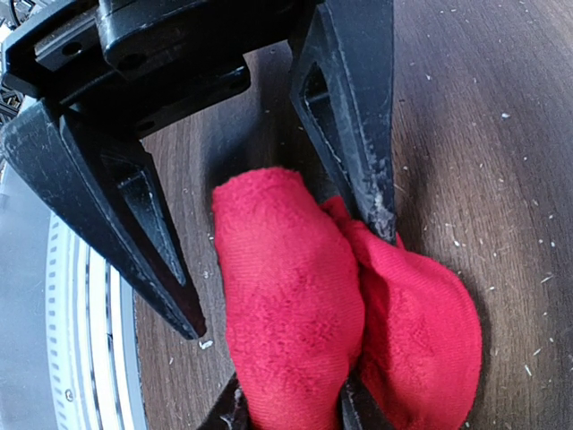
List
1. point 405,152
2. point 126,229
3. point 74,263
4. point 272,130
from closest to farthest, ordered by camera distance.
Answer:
point 126,229, point 405,152, point 272,130, point 74,263

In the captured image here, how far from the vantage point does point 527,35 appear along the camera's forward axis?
0.08 meters

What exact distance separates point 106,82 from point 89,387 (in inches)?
7.70

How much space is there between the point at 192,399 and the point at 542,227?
14.9 centimetres

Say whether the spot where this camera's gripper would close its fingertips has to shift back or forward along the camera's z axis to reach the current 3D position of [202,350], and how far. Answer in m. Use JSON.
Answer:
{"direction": "forward", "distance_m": 0.024}

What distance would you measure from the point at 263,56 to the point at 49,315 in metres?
0.25

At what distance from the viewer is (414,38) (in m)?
0.10

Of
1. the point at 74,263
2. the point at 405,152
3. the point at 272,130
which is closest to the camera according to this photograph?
the point at 405,152

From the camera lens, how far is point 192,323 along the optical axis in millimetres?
76

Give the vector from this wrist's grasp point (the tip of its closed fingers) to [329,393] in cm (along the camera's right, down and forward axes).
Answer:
(0.7, -1.7, -3.6)

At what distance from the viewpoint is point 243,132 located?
5.11 inches

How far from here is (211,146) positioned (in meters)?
0.14

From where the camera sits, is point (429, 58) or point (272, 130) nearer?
point (429, 58)

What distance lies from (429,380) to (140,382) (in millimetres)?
140

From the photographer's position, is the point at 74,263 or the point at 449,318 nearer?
the point at 449,318

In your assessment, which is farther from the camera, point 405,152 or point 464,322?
point 405,152

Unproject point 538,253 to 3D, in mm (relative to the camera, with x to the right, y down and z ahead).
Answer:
(75, 12, 70)

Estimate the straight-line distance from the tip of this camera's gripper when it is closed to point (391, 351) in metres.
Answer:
0.04

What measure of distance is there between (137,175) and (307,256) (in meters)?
0.07

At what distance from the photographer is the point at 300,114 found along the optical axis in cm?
10.1

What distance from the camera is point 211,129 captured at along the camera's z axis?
13.9 centimetres

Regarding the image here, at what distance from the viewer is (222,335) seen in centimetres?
11.3

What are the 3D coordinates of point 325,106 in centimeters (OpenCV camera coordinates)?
(1.1, -3.4, 9.3)

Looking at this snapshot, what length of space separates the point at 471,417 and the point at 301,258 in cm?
7.6

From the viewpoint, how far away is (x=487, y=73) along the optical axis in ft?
0.28

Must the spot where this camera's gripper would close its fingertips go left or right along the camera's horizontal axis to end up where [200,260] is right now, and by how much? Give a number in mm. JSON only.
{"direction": "left", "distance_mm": 40}

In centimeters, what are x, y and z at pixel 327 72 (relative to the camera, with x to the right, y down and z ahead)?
(0.9, -3.4, 6.7)
